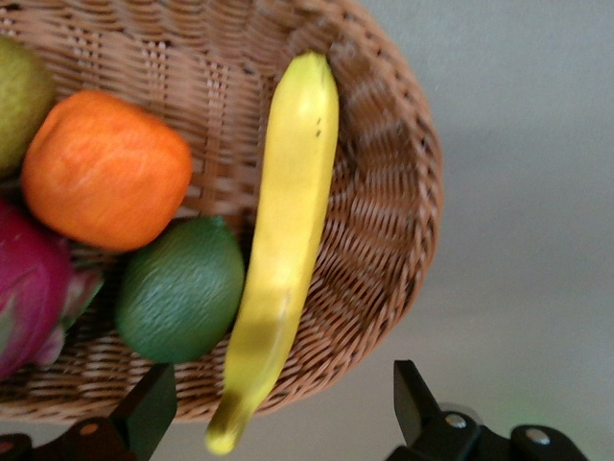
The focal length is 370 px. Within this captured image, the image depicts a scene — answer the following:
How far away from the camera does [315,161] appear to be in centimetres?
18.8

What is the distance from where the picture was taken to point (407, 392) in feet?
0.41

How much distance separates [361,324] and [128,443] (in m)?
0.14

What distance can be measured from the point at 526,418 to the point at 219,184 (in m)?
0.38

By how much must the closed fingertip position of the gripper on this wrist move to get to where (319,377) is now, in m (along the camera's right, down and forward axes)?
(0.017, 0.028, 0.060)

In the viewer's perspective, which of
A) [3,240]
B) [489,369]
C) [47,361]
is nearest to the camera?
[3,240]

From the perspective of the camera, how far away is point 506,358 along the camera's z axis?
341mm

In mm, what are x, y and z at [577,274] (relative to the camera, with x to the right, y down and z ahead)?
(241, 38, 330)

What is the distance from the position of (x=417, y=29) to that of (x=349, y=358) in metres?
0.21

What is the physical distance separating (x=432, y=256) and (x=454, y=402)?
209mm

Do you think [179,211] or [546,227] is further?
[546,227]

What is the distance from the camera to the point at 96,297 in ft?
0.77

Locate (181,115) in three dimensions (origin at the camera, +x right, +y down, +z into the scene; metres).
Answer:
(-0.073, -0.067, 0.213)

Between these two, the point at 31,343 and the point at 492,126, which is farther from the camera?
the point at 492,126

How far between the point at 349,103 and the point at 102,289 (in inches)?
7.46

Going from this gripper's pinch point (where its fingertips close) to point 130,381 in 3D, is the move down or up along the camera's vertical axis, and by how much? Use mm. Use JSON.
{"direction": "down", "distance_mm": 28}

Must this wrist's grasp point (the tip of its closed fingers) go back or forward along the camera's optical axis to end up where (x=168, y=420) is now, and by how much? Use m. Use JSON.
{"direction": "back", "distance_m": 0.023}

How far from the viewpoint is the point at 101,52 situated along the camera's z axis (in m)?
0.20

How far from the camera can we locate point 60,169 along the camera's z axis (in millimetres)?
153

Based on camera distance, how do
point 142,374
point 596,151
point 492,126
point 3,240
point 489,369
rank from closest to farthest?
1. point 3,240
2. point 142,374
3. point 492,126
4. point 596,151
5. point 489,369

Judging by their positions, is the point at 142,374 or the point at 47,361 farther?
the point at 142,374

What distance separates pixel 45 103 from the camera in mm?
166

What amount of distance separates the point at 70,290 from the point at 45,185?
2.26 inches

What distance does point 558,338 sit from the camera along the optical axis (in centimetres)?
34.9

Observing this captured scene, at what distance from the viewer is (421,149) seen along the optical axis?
0.19 m

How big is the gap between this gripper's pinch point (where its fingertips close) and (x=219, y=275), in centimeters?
5.9

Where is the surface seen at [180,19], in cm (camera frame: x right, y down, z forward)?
(-6.4, -10.5, 18.3)
